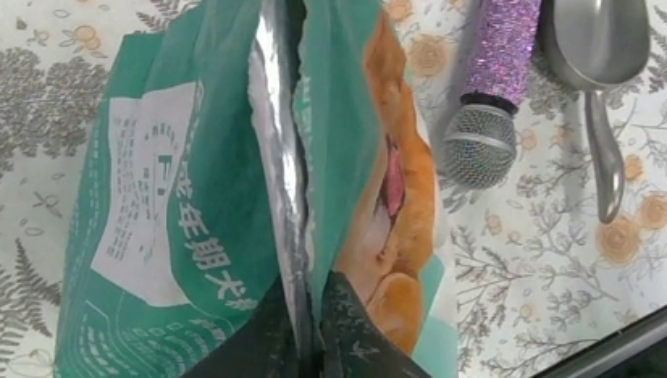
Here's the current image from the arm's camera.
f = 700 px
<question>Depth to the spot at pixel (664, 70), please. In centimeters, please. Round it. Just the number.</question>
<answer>56</answer>
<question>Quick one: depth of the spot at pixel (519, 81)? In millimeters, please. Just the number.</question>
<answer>471</answer>
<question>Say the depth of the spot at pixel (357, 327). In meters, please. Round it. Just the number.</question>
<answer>0.11</answer>
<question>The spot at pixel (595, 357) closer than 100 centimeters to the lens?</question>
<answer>yes</answer>
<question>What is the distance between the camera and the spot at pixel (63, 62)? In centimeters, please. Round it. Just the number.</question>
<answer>42</answer>
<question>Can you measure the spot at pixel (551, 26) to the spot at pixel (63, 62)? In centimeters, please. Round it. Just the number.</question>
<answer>33</answer>
